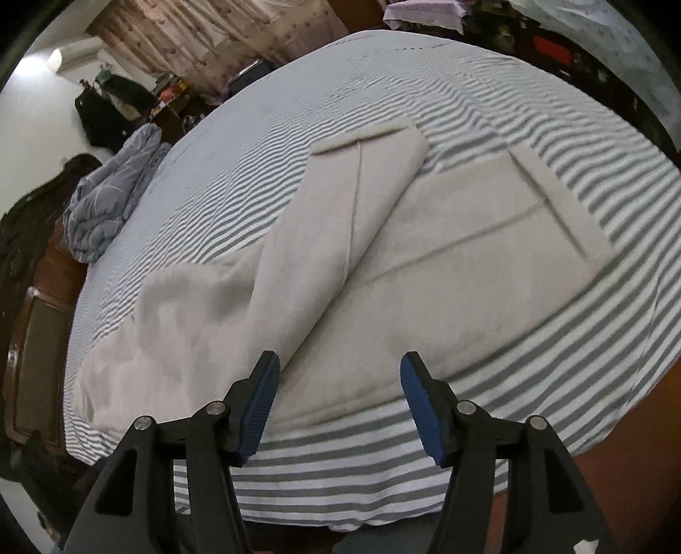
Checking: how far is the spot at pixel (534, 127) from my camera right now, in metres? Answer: About 0.211 metres.
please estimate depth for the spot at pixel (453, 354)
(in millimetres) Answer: About 174 millimetres.
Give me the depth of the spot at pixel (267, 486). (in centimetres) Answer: About 19.3 centimetres.
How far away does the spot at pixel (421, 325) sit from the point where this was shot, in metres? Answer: About 0.193 metres.
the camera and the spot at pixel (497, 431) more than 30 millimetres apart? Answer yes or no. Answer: Yes.
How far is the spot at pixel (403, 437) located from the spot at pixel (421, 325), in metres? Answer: About 0.087 metres.
